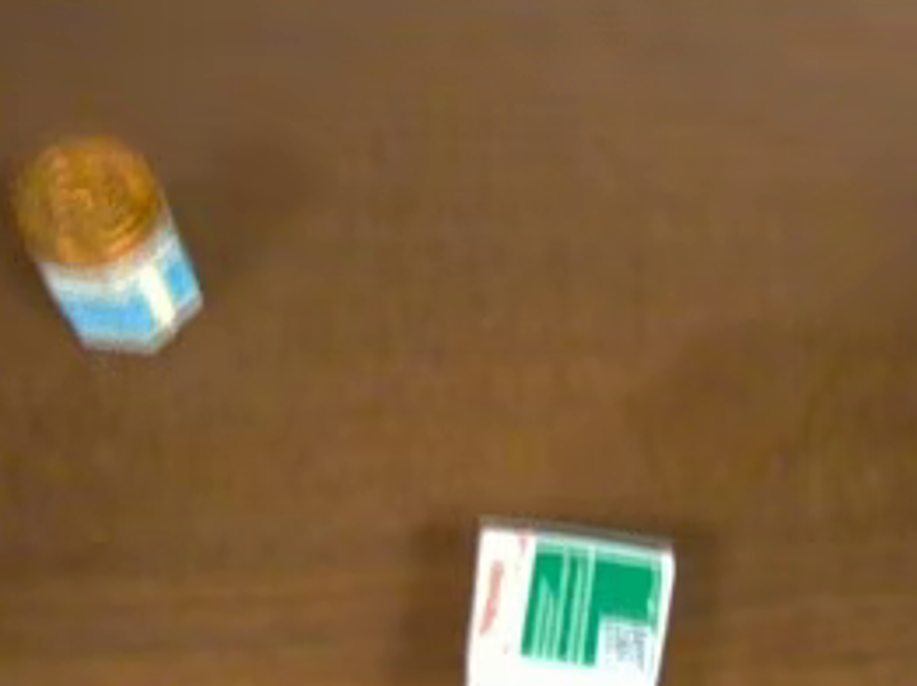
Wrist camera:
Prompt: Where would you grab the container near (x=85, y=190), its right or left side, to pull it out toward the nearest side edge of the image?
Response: Left

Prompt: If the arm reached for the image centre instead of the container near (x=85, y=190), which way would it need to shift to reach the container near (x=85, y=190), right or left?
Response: Left

